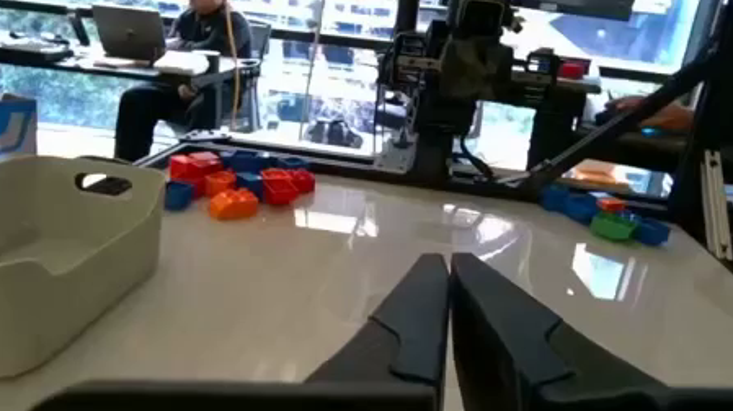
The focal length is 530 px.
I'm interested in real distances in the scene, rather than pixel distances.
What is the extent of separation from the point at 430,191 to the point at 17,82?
322.2 cm

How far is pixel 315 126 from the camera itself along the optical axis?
3.49 meters

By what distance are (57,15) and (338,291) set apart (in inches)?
135.91

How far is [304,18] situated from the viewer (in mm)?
3321

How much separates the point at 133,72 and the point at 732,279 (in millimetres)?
2056

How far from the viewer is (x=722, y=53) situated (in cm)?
65.7

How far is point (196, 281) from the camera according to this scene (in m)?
0.46

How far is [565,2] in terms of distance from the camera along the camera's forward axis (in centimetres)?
106.9

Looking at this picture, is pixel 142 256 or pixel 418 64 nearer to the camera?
pixel 142 256

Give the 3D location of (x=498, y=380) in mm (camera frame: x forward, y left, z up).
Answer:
(70, -17, -23)

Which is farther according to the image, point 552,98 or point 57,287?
point 552,98

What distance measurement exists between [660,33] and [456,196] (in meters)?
3.23

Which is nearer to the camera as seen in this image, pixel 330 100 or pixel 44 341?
pixel 44 341

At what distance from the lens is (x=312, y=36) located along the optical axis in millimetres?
3362

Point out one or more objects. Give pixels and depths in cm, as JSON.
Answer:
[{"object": "person", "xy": [199, 12], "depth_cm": 270.0}]

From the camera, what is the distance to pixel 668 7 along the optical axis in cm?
318.7

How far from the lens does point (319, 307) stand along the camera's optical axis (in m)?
0.44

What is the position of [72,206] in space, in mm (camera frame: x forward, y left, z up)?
(487, 266, 0)
